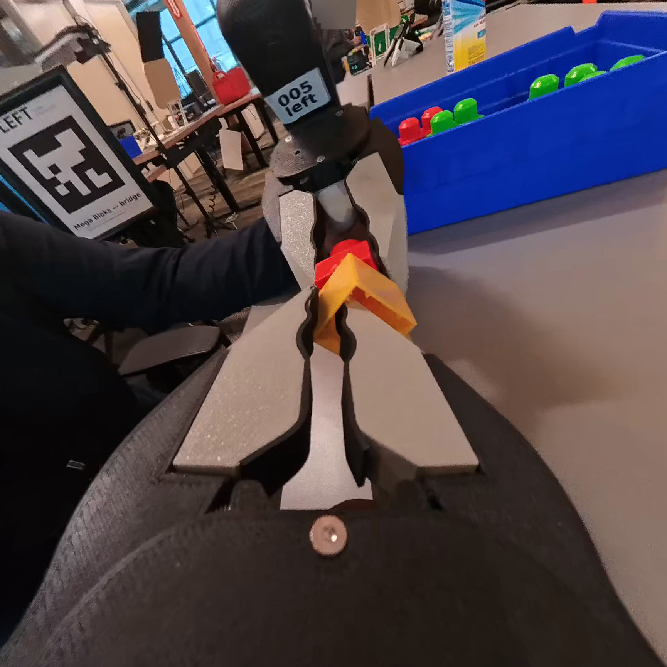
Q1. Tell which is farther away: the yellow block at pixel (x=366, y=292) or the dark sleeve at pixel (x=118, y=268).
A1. The dark sleeve

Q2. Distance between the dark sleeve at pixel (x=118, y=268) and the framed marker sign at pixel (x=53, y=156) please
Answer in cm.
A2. About 52.0 cm

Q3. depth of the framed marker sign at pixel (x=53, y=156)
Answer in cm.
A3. About 64.7 cm

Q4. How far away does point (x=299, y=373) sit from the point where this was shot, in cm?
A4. About 8.7 cm

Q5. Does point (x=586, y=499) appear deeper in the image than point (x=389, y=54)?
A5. No

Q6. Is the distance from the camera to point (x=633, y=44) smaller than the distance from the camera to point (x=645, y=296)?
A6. No

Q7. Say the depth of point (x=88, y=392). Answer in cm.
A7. About 36.9 cm

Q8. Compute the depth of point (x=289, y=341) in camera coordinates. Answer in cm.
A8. About 9.9 cm

